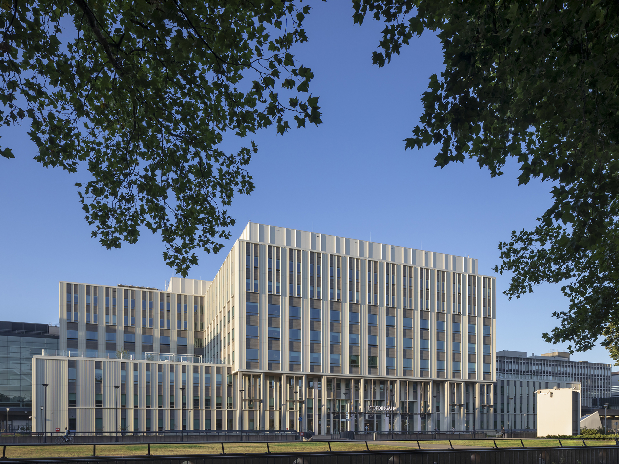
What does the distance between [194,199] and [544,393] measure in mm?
42520

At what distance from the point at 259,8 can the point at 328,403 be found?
197ft

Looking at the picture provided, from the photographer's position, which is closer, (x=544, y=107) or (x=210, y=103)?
(x=544, y=107)

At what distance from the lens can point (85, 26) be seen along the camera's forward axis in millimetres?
11026

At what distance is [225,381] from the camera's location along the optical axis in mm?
64476

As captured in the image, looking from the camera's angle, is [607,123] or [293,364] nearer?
[607,123]

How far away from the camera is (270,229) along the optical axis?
214ft

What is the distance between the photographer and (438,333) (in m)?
71.7

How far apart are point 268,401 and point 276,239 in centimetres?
1909

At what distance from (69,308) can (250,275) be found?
110 feet

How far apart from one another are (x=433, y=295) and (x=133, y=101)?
65.8 metres

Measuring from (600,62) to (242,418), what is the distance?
60657 mm

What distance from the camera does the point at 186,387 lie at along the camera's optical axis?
63.3 m

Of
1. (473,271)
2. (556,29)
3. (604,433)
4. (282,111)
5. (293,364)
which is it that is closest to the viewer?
(556,29)

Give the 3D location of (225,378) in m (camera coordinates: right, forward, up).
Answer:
(-10.19, 64.60, -17.76)

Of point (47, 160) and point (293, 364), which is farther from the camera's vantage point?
point (293, 364)

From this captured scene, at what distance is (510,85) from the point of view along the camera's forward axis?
11815 millimetres

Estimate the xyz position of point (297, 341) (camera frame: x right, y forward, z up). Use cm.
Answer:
(-140, 6343, -1303)

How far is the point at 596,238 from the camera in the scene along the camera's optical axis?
8.74m

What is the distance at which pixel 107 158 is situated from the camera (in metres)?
13.4

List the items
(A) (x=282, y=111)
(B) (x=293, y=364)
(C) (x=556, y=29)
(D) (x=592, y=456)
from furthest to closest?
(B) (x=293, y=364) > (D) (x=592, y=456) > (A) (x=282, y=111) > (C) (x=556, y=29)

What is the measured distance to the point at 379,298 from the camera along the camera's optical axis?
226ft

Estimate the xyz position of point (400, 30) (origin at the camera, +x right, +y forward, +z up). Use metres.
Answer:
(1.61, 9.41, 3.57)
